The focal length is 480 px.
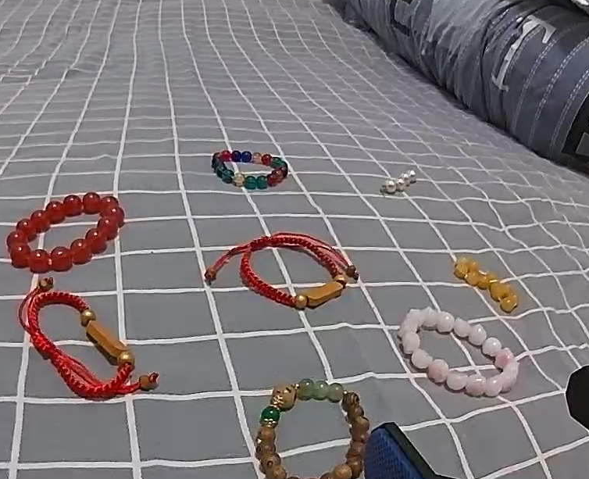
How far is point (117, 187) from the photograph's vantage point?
34.1 centimetres

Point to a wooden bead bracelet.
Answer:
(310, 443)

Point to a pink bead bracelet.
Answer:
[458,353]

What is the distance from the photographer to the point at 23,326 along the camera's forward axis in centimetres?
21.4

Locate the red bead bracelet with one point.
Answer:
(66,230)

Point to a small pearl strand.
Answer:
(400, 183)

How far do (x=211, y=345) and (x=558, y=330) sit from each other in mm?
257

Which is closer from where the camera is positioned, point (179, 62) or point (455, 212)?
point (455, 212)

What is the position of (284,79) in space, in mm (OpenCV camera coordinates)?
(-6, -251, 732)

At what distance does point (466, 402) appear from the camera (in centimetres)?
23.7

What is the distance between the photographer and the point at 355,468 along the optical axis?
183 millimetres

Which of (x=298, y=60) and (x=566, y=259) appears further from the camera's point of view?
(x=298, y=60)

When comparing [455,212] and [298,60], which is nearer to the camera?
[455,212]

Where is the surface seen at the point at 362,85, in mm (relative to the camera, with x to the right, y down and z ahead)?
(125, -262, 793)

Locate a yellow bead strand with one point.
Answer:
[486,283]

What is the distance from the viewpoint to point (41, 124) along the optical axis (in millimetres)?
441

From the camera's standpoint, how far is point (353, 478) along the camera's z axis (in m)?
0.180

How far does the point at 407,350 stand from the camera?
0.858 ft

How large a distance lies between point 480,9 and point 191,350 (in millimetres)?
789

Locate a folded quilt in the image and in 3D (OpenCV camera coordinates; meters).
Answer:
(509, 41), at (0.361, -0.318, 0.672)

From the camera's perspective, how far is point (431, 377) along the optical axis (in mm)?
251

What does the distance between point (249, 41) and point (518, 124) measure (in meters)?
0.531

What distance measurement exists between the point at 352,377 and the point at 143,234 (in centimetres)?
15.9
